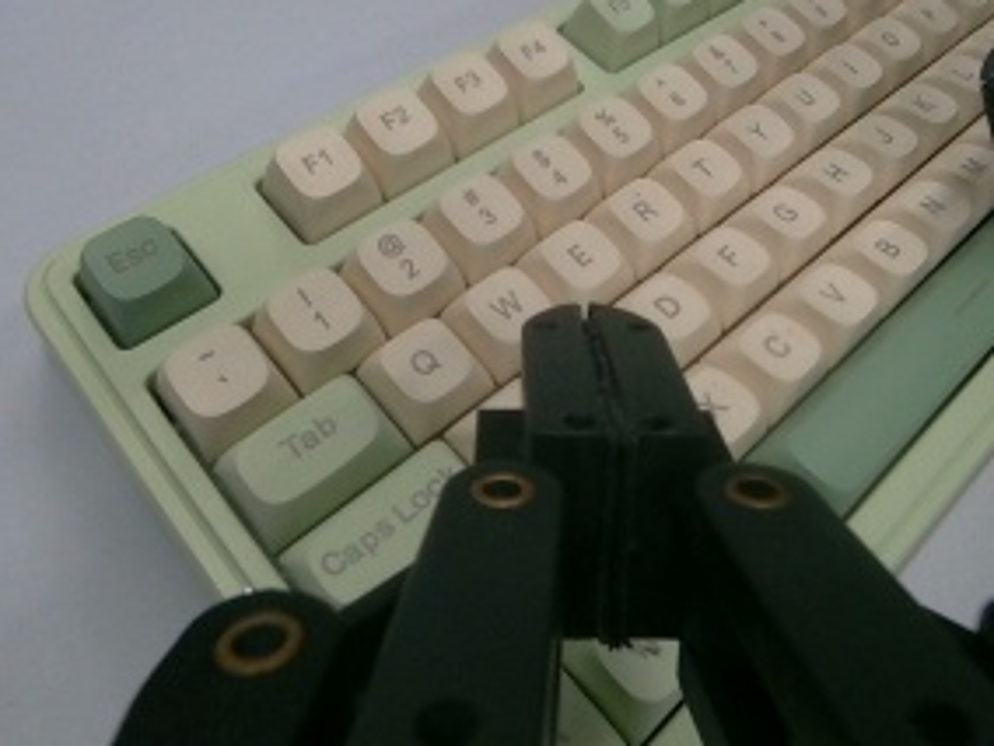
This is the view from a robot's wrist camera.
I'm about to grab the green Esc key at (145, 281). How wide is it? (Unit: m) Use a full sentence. The green Esc key at (145, 281) has a width of 0.018 metres.
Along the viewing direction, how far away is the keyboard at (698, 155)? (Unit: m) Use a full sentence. Looking through the camera, the keyboard at (698, 155) is about 0.164 metres away.
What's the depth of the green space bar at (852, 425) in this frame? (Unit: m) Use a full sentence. Seen from the camera, the green space bar at (852, 425) lies at a depth of 0.133 metres.
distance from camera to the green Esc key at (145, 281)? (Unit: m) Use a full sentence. The estimated depth of the green Esc key at (145, 281) from the camera is 0.130 metres.
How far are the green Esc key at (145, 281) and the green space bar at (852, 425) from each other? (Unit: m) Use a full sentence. The actual distance between the green Esc key at (145, 281) and the green space bar at (852, 425) is close to 0.125 metres.
